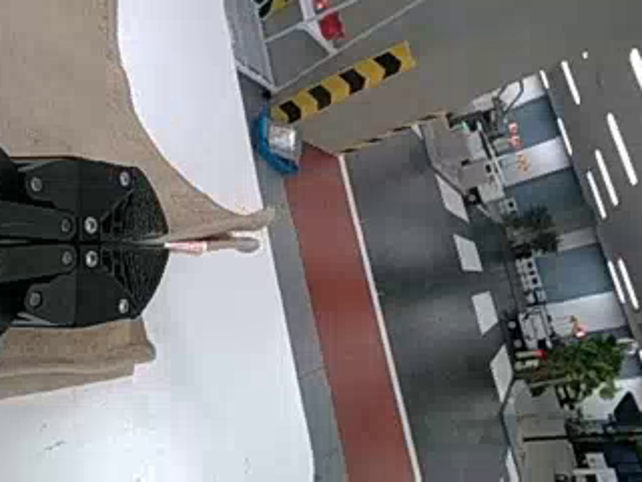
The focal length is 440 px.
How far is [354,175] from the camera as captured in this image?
3.567 metres

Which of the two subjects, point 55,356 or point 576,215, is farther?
point 576,215

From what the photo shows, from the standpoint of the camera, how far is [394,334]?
332.0 centimetres

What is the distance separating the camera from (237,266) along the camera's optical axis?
1.490 feet

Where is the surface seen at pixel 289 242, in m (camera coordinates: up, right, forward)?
(-0.005, -0.169, 2.353)

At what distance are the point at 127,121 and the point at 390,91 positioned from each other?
2146 millimetres

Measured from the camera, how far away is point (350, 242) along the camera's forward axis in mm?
3070

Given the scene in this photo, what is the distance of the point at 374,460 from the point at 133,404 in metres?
2.523

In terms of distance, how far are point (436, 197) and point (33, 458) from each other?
6285 millimetres

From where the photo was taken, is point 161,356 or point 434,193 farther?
point 434,193

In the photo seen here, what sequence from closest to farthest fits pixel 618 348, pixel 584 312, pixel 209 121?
pixel 209 121
pixel 618 348
pixel 584 312

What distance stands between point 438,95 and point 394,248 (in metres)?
1.688

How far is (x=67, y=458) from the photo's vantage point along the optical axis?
260 millimetres

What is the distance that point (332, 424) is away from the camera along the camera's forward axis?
87.20 inches

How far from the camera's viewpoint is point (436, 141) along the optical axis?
684.9cm

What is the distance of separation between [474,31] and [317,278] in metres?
1.467

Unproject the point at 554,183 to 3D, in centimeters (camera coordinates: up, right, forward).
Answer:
(160.8, 655.6, 1227.9)

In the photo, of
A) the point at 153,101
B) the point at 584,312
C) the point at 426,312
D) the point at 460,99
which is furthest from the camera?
the point at 584,312

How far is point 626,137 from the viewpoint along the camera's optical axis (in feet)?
21.726

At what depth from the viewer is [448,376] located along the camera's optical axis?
4217mm

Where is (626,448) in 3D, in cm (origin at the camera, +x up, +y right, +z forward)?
(-450.1, 662.2, 948.8)

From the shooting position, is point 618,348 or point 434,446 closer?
point 434,446

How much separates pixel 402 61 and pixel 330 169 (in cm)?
112.9
